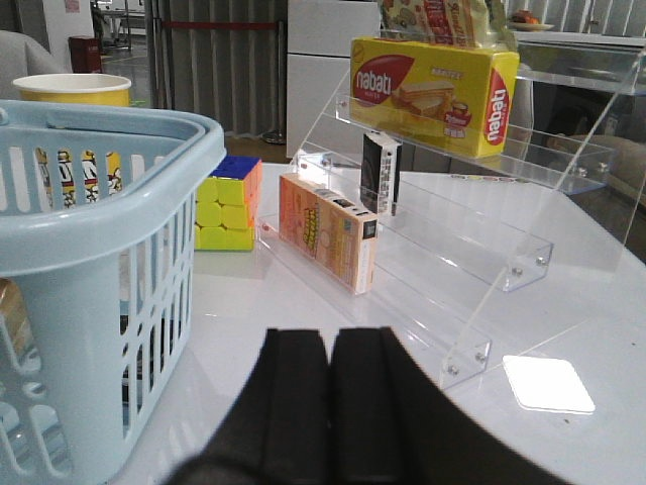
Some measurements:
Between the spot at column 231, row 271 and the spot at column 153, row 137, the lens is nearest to the spot at column 153, row 137.
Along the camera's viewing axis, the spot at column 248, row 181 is 56 centimeters out.
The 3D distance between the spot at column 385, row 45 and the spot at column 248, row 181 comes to 21 centimeters.
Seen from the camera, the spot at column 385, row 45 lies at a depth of 51 centimeters.
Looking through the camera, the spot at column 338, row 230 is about 50 centimeters away.
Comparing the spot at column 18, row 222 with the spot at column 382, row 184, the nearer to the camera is the spot at column 18, row 222.
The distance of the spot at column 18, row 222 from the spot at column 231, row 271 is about 36 centimeters.
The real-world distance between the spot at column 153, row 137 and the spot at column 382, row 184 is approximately 22 centimeters.
